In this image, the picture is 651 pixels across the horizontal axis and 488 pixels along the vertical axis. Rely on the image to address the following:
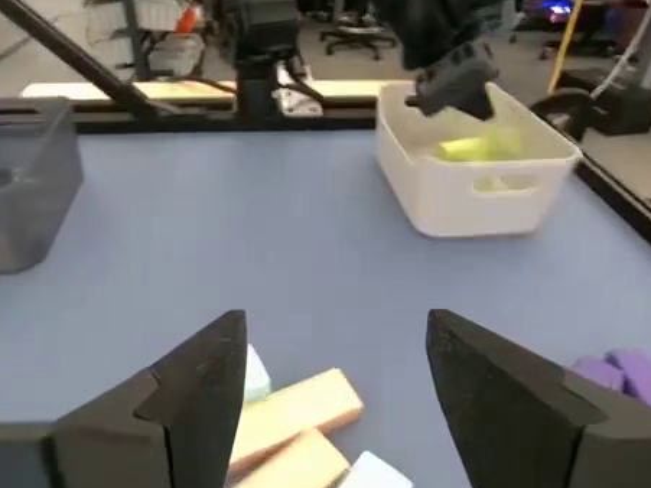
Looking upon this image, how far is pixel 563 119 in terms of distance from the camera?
0.649m

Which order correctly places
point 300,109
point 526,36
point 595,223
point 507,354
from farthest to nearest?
1. point 526,36
2. point 300,109
3. point 595,223
4. point 507,354

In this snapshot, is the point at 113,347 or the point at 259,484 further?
the point at 113,347

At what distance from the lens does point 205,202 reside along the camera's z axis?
1.511 feet

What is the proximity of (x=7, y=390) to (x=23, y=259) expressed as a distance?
0.403ft

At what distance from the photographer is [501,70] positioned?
10.578ft

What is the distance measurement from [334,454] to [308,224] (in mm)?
232

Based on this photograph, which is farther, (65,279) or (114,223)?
(114,223)

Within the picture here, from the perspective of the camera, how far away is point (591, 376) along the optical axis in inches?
12.05

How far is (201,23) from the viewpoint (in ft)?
10.191

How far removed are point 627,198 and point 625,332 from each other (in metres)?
0.179

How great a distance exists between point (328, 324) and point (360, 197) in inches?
7.15

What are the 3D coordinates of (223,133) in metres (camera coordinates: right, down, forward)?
(-0.132, -0.141, 0.588)

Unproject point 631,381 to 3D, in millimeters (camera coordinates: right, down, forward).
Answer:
(192, 87, 305)

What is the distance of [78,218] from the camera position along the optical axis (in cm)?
42.8

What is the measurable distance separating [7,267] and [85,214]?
0.094 metres

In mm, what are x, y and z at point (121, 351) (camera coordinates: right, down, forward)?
(-141, 74, 311)

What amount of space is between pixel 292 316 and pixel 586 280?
9.83 inches

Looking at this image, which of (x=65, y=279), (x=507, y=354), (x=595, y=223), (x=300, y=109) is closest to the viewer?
(x=507, y=354)

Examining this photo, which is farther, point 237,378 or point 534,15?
point 534,15

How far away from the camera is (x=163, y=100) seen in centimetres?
62.5

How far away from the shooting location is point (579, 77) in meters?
2.744

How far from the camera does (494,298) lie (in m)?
0.380
